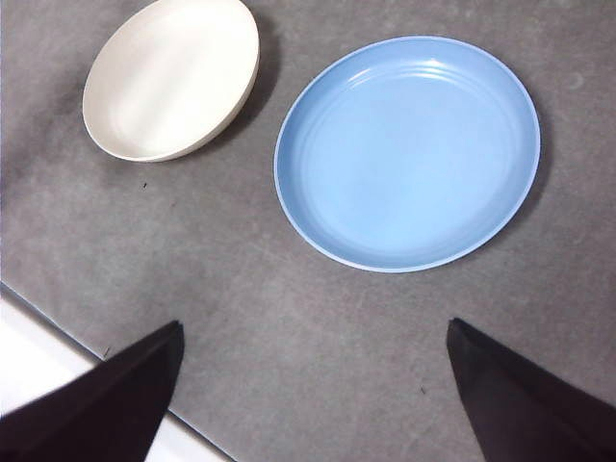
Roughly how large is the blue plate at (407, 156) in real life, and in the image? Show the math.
Physical span: about 19.7 cm
Edges: (275, 154), (538, 154)
Apparent span = 538 - 275 = 263 px
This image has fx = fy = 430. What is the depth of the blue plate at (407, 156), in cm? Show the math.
Depth = focal length * physical span / apparent span = 430 * 19.7 / 263 = 32.2 cm
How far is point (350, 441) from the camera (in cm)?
29.7
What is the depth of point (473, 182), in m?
0.33
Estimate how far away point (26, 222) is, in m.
0.46
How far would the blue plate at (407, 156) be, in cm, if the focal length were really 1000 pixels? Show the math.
Depth = focal length * physical span / apparent span = 1000 * 19.7 / 263 = 74.9 cm
